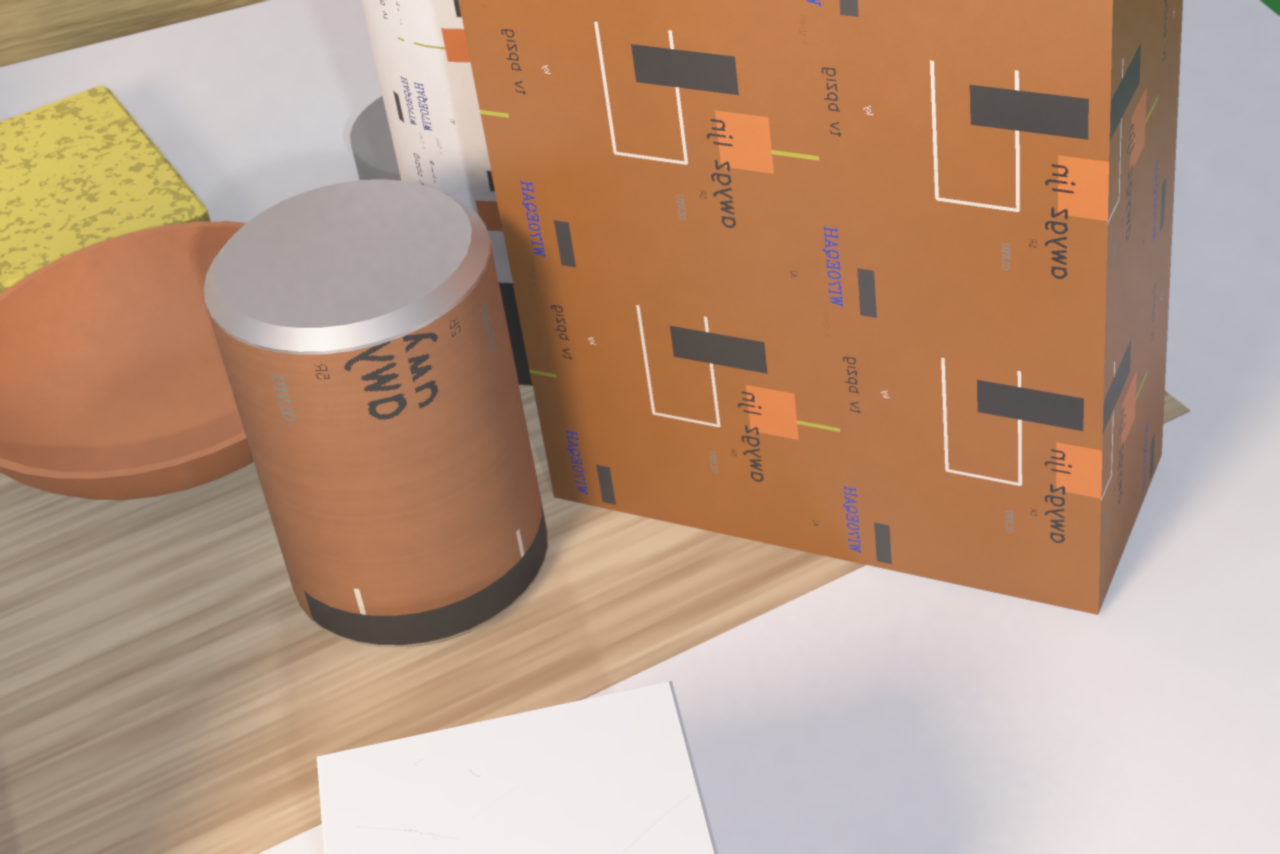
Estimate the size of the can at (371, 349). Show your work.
Real span ≈ 12.6 cm
Opposite edges: (321, 187), (459, 635)
Apparent span = √((459 − 321)² + (635 − 187)²) = 469 px
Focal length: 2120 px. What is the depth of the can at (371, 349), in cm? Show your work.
Distance from the camera = focal length × real span / apparent span = 2120 × 12.6 / 469 = 57.0 cm
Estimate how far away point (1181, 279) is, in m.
0.67
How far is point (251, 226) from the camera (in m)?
0.55
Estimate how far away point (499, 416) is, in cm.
55.3
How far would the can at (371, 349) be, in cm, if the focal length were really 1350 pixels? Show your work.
Distance from the camera = focal length × real span / apparent span = 1350 × 12.6 / 469 = 36.3 cm
